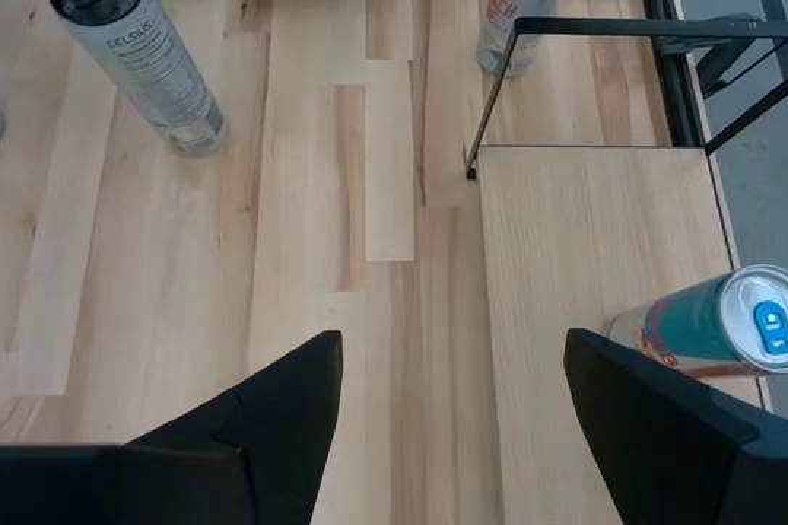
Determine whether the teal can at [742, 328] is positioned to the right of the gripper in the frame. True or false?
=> true
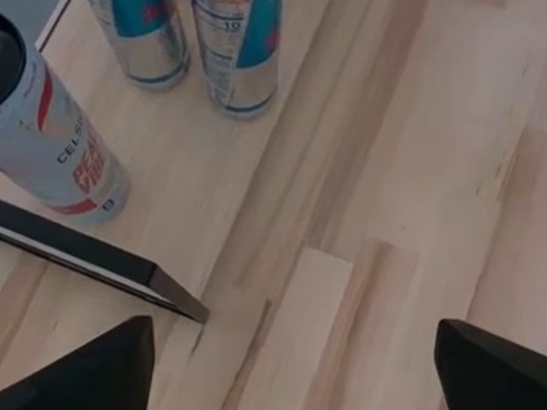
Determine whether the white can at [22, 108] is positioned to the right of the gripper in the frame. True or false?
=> false
